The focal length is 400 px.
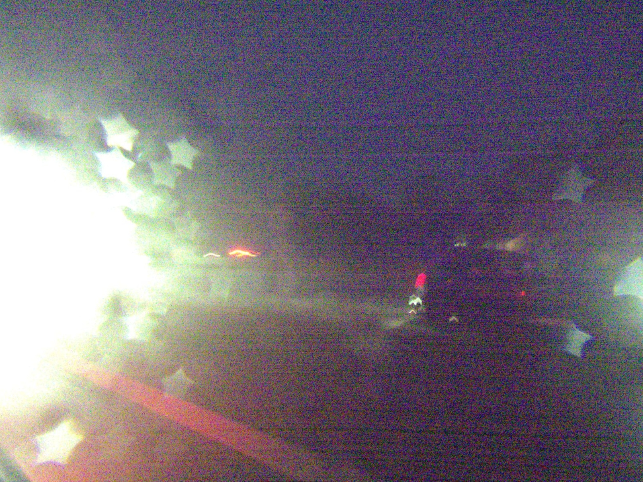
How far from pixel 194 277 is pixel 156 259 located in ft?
29.7

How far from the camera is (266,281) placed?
15.9m

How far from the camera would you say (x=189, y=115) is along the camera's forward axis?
1467mm

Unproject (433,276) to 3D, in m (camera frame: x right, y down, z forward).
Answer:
(1.86, 0.57, 6.78)

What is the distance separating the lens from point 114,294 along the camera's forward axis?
12.5 m

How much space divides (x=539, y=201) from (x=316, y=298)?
4497 centimetres

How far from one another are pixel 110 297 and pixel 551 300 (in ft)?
36.5

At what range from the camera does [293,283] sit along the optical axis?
15.2 meters

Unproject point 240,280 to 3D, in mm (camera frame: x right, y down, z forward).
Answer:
(-3351, 1613, 16451)

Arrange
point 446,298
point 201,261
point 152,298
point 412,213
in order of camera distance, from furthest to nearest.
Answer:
1. point 412,213
2. point 201,261
3. point 152,298
4. point 446,298

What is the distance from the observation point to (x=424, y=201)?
61.5 m

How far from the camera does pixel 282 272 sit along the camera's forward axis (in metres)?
19.3

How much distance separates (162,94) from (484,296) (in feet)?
19.4

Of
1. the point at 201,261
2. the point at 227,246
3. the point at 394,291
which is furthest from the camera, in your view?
the point at 201,261

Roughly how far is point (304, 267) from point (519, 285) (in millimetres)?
13297

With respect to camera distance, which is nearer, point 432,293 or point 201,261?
point 432,293

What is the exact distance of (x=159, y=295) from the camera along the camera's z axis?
1206 centimetres

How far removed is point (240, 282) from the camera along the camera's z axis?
15623 millimetres

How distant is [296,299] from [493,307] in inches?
217

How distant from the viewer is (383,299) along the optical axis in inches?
282

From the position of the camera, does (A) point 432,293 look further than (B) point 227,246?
Yes

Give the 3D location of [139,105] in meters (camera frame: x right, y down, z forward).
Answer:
(-0.63, -0.46, 1.35)
